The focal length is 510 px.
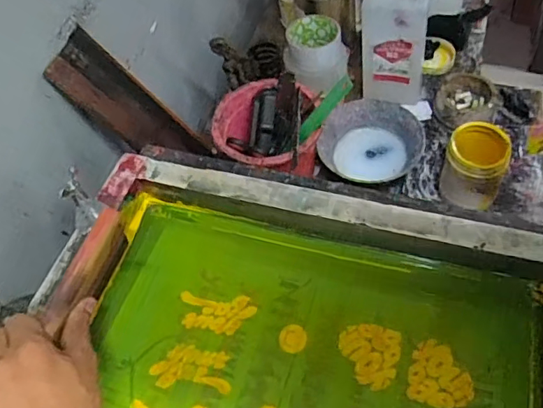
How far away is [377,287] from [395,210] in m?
0.080

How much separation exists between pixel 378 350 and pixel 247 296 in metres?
0.141

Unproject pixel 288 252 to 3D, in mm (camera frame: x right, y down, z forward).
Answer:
(19, 52, 553)

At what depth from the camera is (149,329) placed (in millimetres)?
530

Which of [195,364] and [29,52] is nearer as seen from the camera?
[195,364]

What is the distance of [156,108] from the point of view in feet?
2.425

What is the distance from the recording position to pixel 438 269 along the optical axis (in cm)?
52.3

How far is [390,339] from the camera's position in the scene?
49.1 centimetres

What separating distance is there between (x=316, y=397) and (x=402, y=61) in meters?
0.520

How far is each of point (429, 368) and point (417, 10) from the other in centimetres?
47.7

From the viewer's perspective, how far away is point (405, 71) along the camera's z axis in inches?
31.03

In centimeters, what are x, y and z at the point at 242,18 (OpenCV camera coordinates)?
(-6.2, -40.4, 110.2)

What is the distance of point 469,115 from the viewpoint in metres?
0.764

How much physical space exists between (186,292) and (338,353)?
16.6 centimetres

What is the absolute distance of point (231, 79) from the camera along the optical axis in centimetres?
76.9

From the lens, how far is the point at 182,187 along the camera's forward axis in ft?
1.872

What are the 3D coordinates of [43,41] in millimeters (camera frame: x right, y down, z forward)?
(-277, -199, 643)

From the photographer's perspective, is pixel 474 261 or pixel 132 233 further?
pixel 132 233

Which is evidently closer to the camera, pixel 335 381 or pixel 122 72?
pixel 335 381

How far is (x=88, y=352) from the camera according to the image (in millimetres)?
443

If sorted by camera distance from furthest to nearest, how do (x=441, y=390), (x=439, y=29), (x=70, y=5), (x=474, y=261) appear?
(x=439, y=29) → (x=70, y=5) → (x=474, y=261) → (x=441, y=390)

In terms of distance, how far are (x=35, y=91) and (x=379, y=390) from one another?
0.525m

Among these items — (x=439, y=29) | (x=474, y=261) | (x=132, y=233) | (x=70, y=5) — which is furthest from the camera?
(x=439, y=29)
